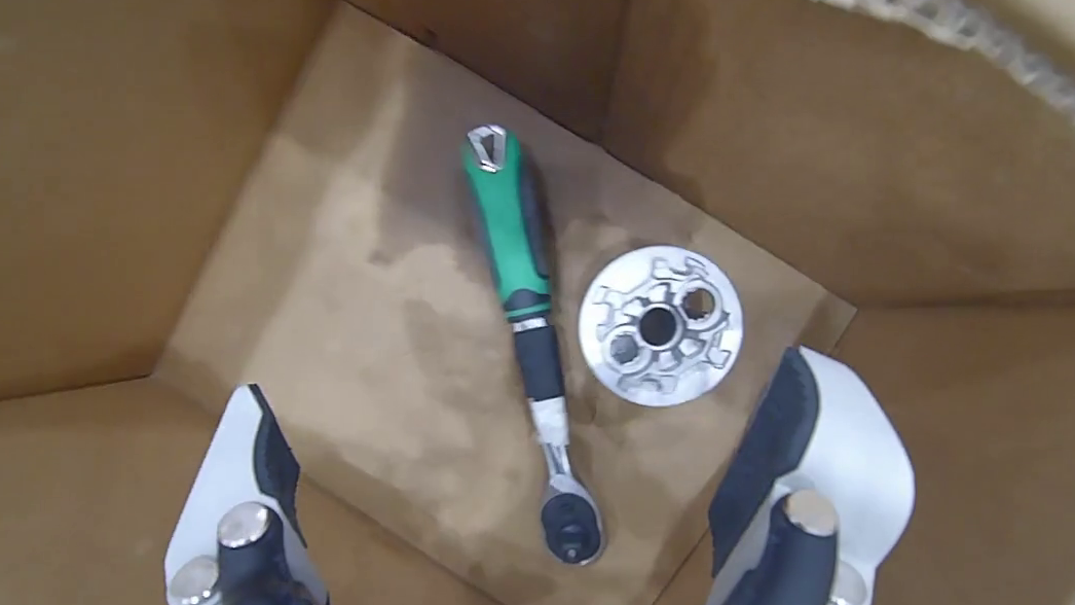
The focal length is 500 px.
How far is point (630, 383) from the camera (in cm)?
22.7
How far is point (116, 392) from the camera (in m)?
0.232
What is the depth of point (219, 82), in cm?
19.7
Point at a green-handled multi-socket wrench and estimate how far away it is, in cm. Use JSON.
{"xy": [496, 168], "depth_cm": 21.3}
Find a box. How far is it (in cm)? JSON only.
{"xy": [205, 43], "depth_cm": 18.1}
